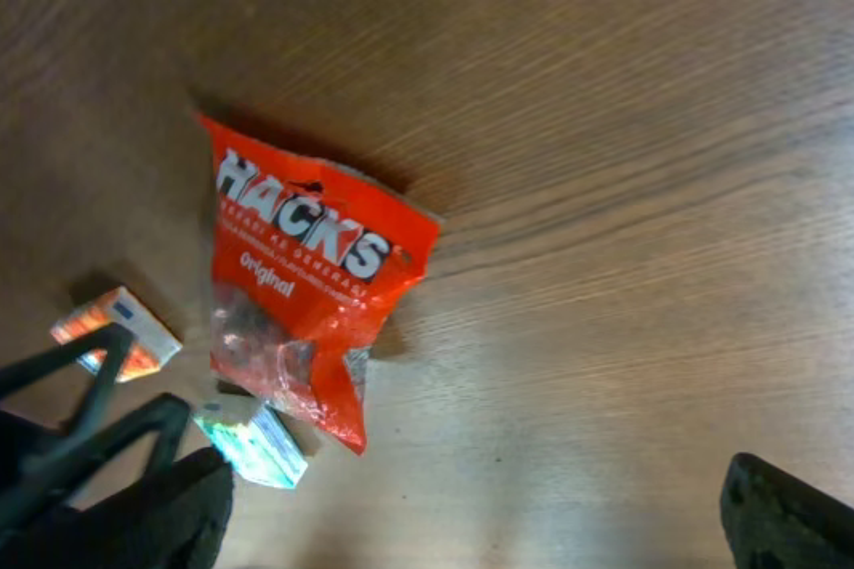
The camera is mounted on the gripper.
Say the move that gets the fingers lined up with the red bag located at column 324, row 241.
The offset is 0.062 m left and 0.001 m up.

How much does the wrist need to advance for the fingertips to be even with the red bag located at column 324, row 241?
0.127 m along the approach axis.

